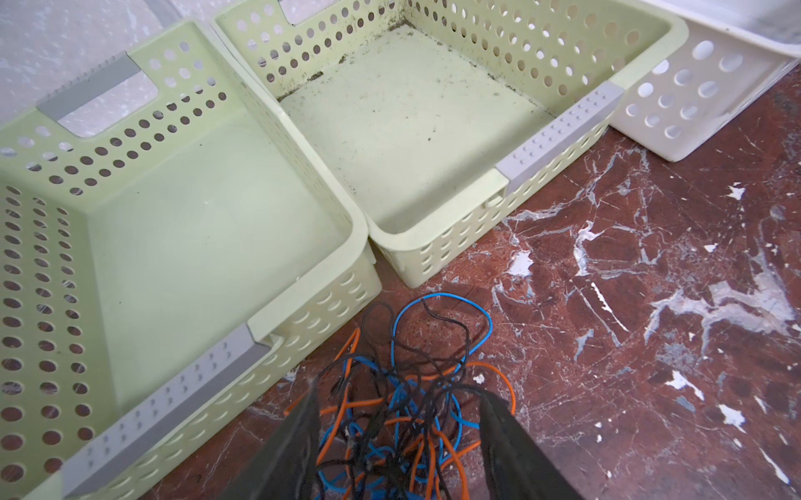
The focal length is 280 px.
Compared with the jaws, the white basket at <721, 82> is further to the right in the image.
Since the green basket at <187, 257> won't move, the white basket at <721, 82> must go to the left in the image to meet it.
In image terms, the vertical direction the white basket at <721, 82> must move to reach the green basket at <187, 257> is down.
